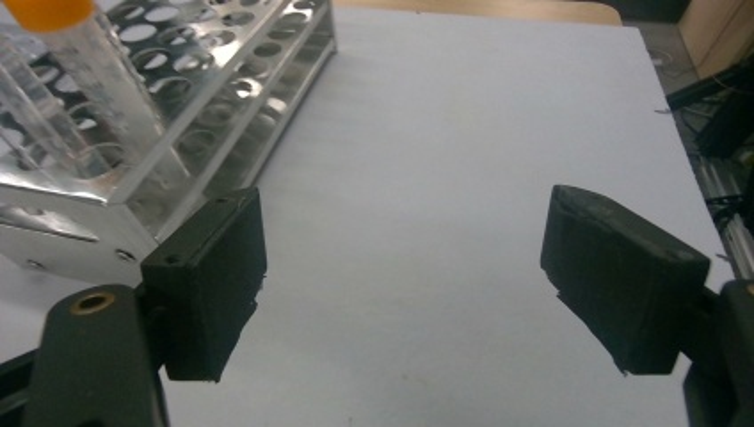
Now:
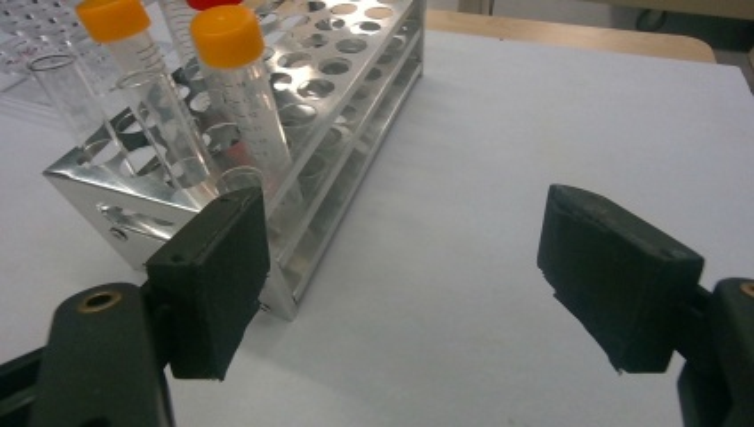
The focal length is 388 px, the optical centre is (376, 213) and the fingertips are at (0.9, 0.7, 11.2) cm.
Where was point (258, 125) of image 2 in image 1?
[109, 96]
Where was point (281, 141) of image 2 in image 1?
[146, 114]
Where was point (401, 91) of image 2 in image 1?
[310, 67]
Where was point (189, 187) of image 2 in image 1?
[46, 167]
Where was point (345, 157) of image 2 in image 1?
[238, 133]
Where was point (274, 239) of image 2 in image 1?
[156, 217]
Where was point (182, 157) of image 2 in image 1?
[38, 138]
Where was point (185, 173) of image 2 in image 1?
[41, 153]
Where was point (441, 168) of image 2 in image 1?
[351, 140]
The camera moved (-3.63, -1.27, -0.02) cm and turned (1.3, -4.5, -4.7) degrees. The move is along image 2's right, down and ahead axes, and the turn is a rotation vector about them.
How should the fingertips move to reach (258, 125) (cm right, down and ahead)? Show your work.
Same point in image 1: (109, 96)
Lens distortion: small
Without the rotation = (109, 96) rotated by (-1.3, 4.5, 4.7) degrees = (163, 92)
Parallax in x = 163 − 258 = -95 px
Pixels from centre = 163 − 376 = -213 px
Depth = (focal length × move right − pixels from centre × move ahead) / parallax = (388 × (-3.63) − (-213) × (-0.02)) / (-95) = (-1408.44 − 4.26) / (-95) = -1412.7 / (-95) = 14.9 cm
Right of the camera = (x − centre x) × depth / focal length = (258 − 376) × 14.9 / 388 = -4.5 cm
Down from the camera = (y − centre y) × depth / focal length = (125 − 213) × 14.9 / 388 = -3.4 cm
Offset = (right, down, depth) − fingertips = (-4.5, -3.4, 14.9) − (0.9, 0.7, 11.2) = (-5.4, -4.1, 3.7) cm
Is that point where the fingertips would close? no
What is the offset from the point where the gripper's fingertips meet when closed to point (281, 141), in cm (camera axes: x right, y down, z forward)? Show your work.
Same point in image 1: (146, 114)
Lens distortion: small
Without the rotation = (146, 114) rotated by (-1.3, 4.5, 4.7) degrees = (195, 111)
Parallax in x = 195 − 281 = -86 px
Pixels from centre = 195 − 376 = -181 px
Depth = (focal length × move right − pixels from centre × move ahead) / parallax = (388 × (-3.63) − (-181) × (-0.02)) / (-86) = (-1408.44 − 3.62) / (-86) = -1412.06 / (-86) = 16.4 cm
Right of the camera = (x − centre x) × depth / focal length = (281 − 376) × 16.4 / 388 = -4.0 cm
Down from the camera = (y − centre y) × depth / focal length = (141 − 213) × 16.4 / 388 = -3.0 cm
Offset = (right, down, depth) − fingertips = (-4.0, -3.0, 16.4) − (0.9, 0.7, 11.2) = (-4.9, -3.7, 5.2) cm
Is that point where the fingertips would close? no
